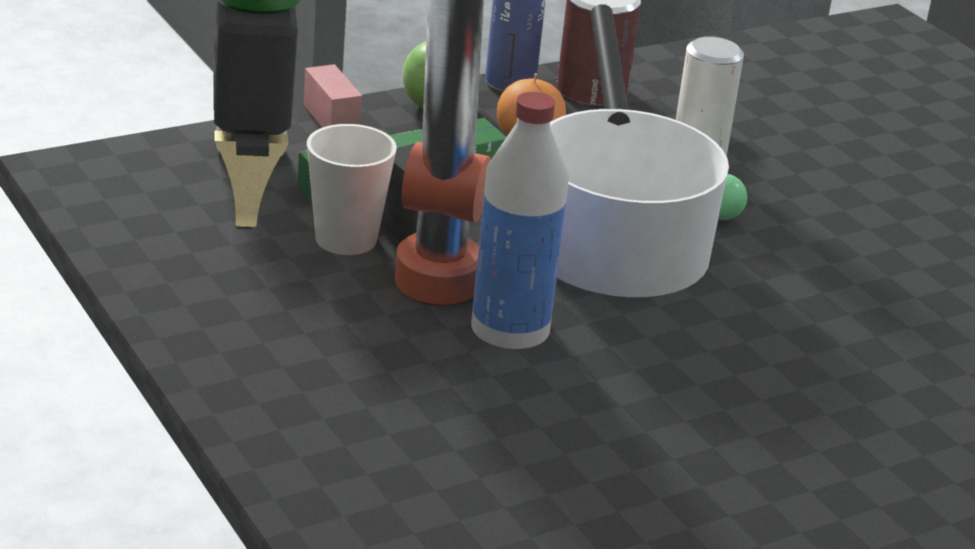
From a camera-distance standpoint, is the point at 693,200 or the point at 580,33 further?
the point at 580,33

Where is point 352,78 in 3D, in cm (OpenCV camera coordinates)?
(-25.8, -37.2, 375.9)

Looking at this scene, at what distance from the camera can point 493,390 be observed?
156.2 cm

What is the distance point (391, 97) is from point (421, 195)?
0.386m

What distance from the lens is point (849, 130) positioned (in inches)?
79.06

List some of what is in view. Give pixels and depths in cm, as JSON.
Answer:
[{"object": "can", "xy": [711, 88], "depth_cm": 182.2}]

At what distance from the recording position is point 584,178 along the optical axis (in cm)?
181.5

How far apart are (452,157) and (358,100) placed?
12.62 inches

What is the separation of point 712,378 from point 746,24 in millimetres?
2108

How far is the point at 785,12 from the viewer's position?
11.989ft

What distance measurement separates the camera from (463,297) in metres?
1.659

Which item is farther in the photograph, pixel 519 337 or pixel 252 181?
pixel 519 337

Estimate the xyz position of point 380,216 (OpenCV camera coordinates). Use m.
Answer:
(-0.093, -0.051, 1.714)

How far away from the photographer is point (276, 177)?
5.977 ft

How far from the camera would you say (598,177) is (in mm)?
1819

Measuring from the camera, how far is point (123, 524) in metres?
2.588

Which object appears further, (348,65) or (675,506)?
(348,65)

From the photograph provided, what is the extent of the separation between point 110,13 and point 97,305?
2392 millimetres
